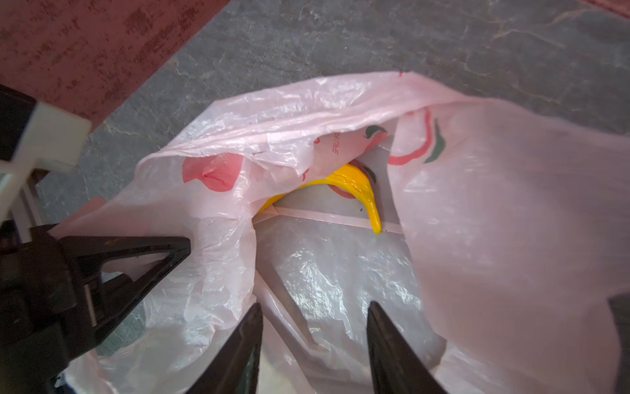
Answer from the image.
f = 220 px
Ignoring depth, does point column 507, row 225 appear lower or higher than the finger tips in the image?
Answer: higher
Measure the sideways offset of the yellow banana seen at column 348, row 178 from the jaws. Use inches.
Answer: right: 1.7 in
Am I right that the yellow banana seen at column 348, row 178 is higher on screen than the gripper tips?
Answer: yes
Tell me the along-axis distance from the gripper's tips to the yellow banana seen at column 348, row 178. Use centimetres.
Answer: 16.1 cm
